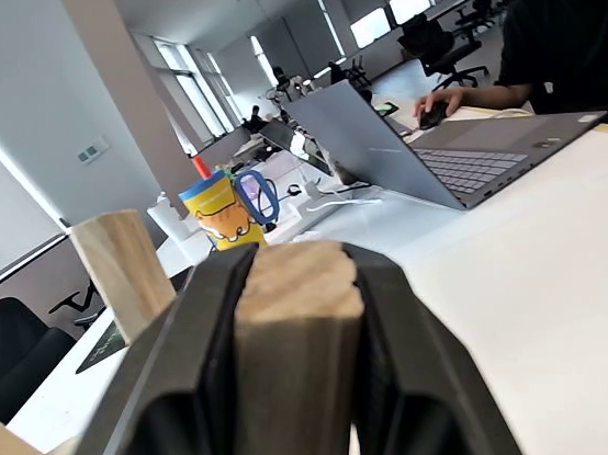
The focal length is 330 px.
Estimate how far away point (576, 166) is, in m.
0.391
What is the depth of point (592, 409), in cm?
19.6
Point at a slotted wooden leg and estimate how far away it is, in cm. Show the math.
Position in the image: (299, 310)
Opposite edges: (236, 364), (354, 366)
Size in pixels = √((354 − 236)² + (366 − 364)²) = 118 px
Physical size ≈ 2.3 cm
Depth = focal length × physical size ÷ size in pixels = 330 × 2.3 ÷ 118 = 6.4 cm
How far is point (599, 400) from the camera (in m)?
0.197
